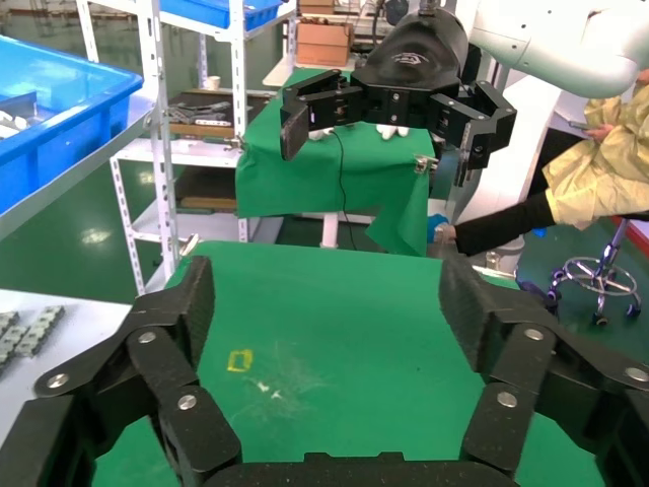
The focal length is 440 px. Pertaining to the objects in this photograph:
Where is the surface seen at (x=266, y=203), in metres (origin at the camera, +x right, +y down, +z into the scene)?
(-0.155, -0.105, 1.155)

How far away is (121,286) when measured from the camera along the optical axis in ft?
6.25

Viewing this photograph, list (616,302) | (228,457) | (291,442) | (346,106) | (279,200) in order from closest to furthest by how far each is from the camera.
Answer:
(228,457) → (346,106) → (291,442) → (279,200) → (616,302)

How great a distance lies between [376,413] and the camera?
0.52 m

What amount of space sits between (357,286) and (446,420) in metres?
0.26

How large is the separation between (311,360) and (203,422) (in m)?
0.50

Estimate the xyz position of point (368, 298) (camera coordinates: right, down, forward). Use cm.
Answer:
(6.7, 8.6, 69.0)

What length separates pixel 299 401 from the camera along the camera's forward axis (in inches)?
20.46

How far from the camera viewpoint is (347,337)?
24.32 inches

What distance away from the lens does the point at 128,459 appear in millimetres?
424

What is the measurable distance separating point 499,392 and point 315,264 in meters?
0.67

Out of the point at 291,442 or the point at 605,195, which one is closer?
the point at 291,442

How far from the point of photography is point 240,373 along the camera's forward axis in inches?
21.42

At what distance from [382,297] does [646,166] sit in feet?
3.66

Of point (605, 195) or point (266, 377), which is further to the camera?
point (605, 195)

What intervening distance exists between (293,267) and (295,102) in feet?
1.50

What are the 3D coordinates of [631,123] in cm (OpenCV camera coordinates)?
(91.1, -35.8, 136.7)

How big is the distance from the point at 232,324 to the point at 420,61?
430 millimetres

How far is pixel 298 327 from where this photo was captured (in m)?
0.62

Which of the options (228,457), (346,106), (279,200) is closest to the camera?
(228,457)

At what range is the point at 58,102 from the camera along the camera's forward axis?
512mm

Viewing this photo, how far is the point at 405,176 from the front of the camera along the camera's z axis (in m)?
1.10

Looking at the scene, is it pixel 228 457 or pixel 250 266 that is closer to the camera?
pixel 228 457
